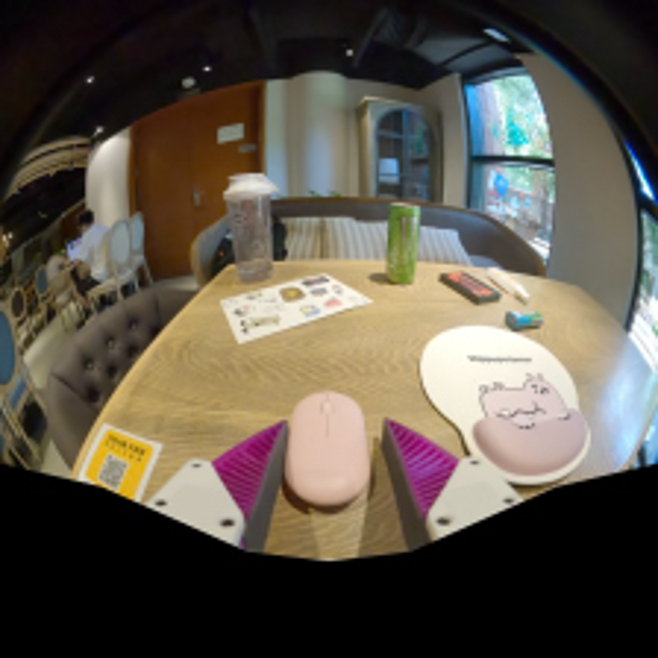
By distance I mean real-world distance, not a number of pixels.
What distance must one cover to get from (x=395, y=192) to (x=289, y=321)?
101.97 inches

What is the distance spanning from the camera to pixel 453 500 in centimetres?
6.9

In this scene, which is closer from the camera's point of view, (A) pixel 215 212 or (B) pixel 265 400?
(B) pixel 265 400

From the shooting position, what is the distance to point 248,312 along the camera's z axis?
0.38m

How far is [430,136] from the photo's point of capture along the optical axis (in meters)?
2.10

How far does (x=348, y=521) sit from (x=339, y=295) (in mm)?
347

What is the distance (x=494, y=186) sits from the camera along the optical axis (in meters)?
1.68

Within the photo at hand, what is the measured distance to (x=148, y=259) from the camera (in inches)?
109.79

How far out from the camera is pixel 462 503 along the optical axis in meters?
0.07

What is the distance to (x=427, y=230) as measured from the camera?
4.359 ft

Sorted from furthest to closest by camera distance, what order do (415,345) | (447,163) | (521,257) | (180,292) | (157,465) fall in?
(447,163) → (521,257) → (180,292) → (415,345) → (157,465)

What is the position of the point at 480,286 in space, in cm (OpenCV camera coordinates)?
(29.6, -8.3, 43.9)

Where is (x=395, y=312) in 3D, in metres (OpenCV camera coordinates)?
(0.098, -0.023, 0.375)

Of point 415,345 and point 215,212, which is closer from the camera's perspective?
point 415,345

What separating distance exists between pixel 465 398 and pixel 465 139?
2.69 m

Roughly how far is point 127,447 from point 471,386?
35.4cm

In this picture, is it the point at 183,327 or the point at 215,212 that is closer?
the point at 183,327

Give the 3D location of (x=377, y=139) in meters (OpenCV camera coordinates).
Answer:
(0.484, -1.905, 2.038)

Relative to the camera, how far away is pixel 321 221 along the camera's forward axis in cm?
135.6

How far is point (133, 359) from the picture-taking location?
545 millimetres

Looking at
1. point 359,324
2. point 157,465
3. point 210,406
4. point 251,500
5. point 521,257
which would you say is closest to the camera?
point 251,500

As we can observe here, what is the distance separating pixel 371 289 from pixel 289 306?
15.2cm

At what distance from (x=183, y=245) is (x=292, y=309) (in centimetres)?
321.1
